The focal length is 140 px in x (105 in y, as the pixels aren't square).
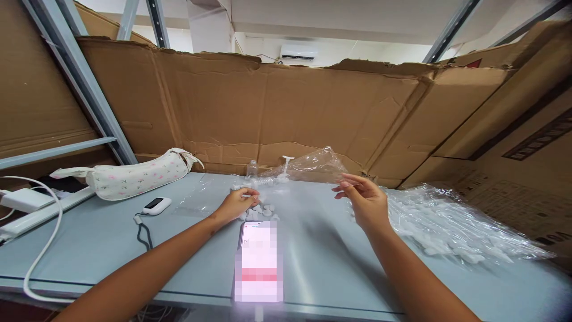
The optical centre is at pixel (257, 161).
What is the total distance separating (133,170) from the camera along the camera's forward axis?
1.218 ft

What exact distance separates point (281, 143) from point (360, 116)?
25.6cm

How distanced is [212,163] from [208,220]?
0.32 m

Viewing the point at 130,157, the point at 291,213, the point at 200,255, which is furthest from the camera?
the point at 130,157

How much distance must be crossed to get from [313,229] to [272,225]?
0.12 metres

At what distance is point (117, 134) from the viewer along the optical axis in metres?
0.45

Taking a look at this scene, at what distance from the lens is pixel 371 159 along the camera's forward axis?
49.8 cm

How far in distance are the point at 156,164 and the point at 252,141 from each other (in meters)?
0.31

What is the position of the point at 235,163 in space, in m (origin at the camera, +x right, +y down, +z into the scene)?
(-0.084, 0.011, 0.539)

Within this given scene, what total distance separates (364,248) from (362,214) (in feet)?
0.46

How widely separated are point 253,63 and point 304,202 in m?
0.53

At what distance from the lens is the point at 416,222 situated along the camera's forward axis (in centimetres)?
35.3

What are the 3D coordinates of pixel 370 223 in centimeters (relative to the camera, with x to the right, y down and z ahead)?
(19.2, 14.2, 24.1)

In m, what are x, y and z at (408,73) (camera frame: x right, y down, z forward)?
(0.379, -0.293, 0.355)

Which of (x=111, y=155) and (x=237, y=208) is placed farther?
(x=111, y=155)

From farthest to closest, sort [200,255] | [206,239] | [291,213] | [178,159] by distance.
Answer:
[178,159] > [291,213] > [200,255] > [206,239]

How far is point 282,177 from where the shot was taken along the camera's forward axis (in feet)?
1.70

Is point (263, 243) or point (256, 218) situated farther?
point (256, 218)

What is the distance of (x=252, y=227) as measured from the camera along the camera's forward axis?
0.33 metres

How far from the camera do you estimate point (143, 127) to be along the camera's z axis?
19.00 inches

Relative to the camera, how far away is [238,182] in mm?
504

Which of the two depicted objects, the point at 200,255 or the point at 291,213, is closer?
the point at 200,255

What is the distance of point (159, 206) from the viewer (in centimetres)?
35.6
